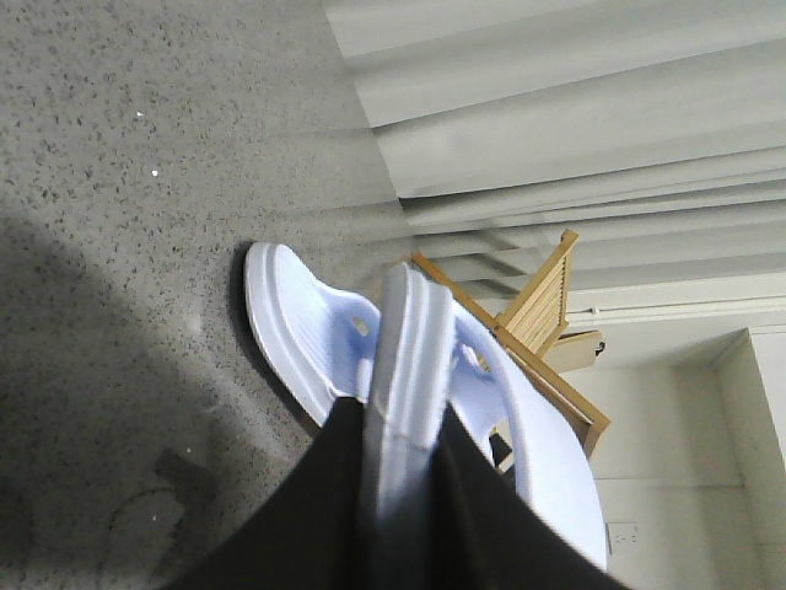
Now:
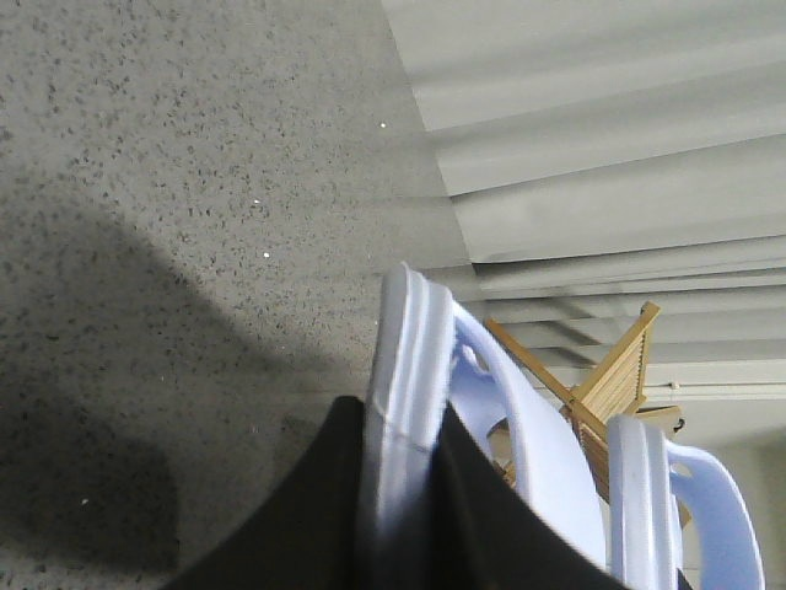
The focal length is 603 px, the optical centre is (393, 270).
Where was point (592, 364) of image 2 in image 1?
[517, 293]
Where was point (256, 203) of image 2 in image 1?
[141, 117]
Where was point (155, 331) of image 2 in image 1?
[23, 245]
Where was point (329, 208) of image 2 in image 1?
[231, 128]
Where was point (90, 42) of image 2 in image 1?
out of view
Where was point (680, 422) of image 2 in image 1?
[601, 345]
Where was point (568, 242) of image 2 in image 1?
[491, 173]
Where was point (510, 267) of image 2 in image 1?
[437, 201]
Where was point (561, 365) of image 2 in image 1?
[490, 297]
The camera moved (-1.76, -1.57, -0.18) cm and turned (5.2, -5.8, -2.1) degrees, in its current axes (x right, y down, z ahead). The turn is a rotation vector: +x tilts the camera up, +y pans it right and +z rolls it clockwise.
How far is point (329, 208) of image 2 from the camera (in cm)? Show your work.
In image 1: (231, 128)
Lens distortion: small
With the camera's turn undone = (231, 128) rotated by (-5.2, 5.8, 2.1) degrees = (301, 183)
Shift in x = 301 - 329 = -28 px
Pixels from centre = 301 - 393 = -92 px
Depth = (focal length * move right - pixels from centre * move ahead) / shift = (603 * (-1.76) - (-92) * (-0.18)) / (-28) = (-1061.28 - 16.56) / (-28) = -1077.84 / (-28) = 38.5 cm
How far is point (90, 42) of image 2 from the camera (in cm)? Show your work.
In image 1: out of view, so can't triangulate
Depth by eye ~ 20.3 cm
